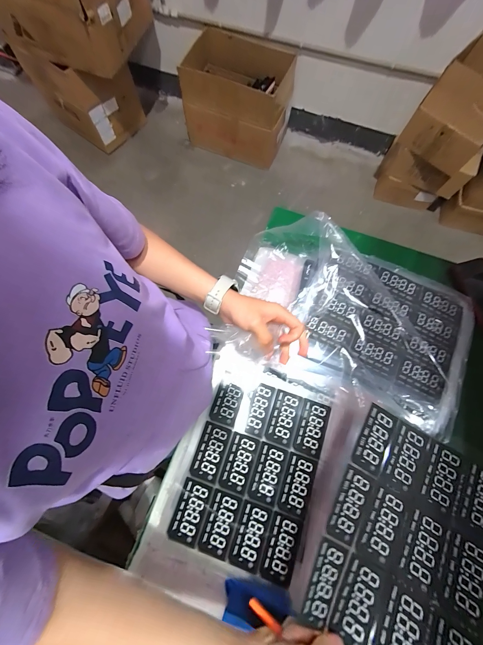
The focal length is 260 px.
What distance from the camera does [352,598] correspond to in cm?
32.6

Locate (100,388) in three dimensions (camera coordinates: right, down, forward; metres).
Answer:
(-0.123, 0.058, 0.225)

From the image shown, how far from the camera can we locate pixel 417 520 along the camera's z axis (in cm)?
35.1

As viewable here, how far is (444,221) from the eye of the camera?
141.1 centimetres

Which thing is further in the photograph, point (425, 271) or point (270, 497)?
point (425, 271)

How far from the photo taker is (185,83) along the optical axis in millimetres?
1278

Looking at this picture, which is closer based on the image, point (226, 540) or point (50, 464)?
point (50, 464)

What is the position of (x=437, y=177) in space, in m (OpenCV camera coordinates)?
(0.949, -0.700, 1.243)

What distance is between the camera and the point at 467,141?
3.415 ft

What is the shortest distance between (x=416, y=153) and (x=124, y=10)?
1.424m

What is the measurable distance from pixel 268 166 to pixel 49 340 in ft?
5.537

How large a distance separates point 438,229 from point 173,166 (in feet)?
5.371

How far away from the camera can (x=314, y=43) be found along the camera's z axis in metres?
1.159

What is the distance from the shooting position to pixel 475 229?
4.505ft

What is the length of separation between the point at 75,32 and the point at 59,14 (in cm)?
6.1

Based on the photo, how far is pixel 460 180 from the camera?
1.191 m

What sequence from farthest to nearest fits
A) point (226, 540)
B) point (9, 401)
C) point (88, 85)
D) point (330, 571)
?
point (88, 85) > point (226, 540) > point (330, 571) > point (9, 401)

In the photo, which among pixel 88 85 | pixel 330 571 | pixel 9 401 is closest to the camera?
pixel 9 401

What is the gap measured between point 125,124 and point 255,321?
6.097 feet

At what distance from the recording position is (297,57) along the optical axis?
123.8 cm

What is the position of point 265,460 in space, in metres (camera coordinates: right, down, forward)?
(0.042, 0.241, 0.447)

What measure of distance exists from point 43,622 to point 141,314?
1.001ft
